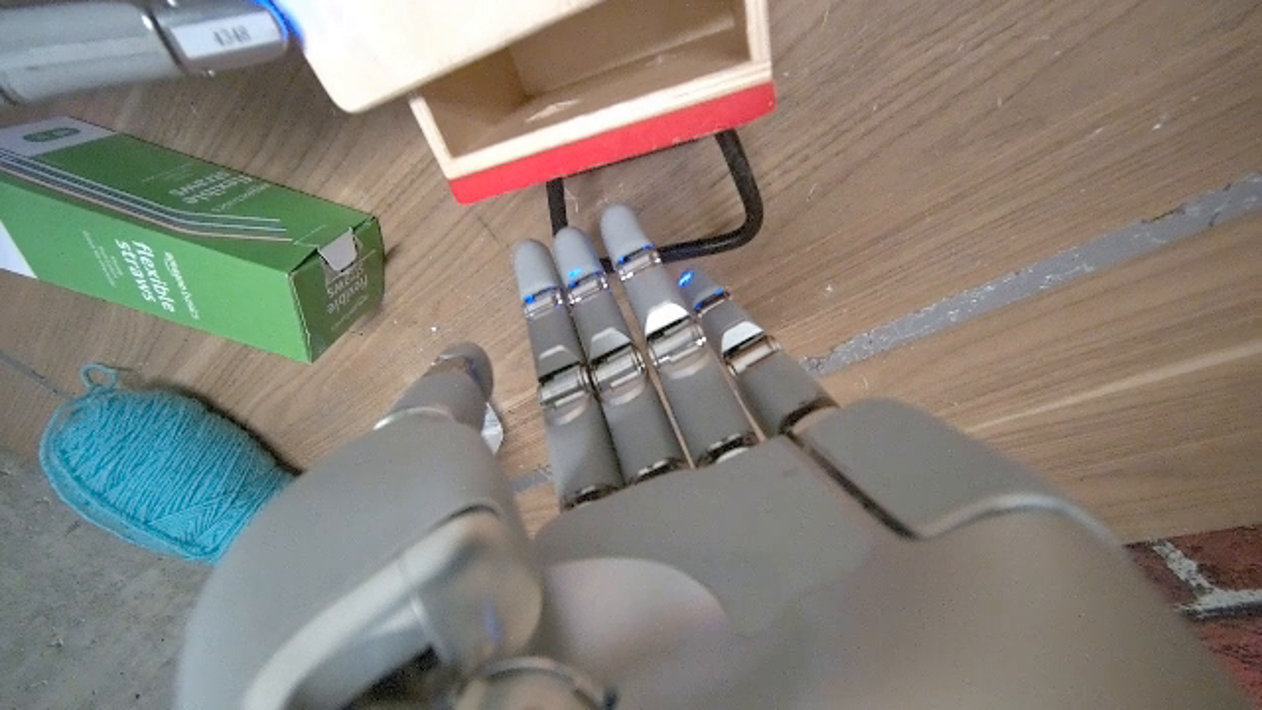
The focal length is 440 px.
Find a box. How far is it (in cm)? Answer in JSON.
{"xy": [139, 225], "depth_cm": 22.7}
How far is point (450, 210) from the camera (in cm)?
27.5
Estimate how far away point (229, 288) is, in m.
0.24
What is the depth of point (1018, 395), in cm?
28.9
